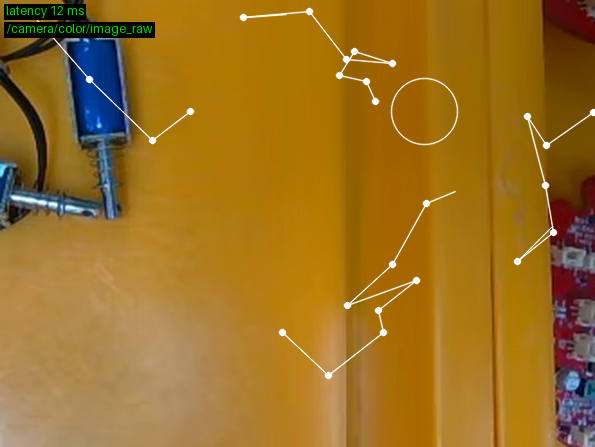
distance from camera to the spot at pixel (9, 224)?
203 mm
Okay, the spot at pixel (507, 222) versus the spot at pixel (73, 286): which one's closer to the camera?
the spot at pixel (507, 222)
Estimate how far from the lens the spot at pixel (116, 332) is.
211 mm
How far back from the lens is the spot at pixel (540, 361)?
163 mm
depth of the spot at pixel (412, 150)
173 mm
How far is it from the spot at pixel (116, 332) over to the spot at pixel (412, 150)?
102 mm
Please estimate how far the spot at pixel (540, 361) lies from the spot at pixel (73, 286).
131 mm
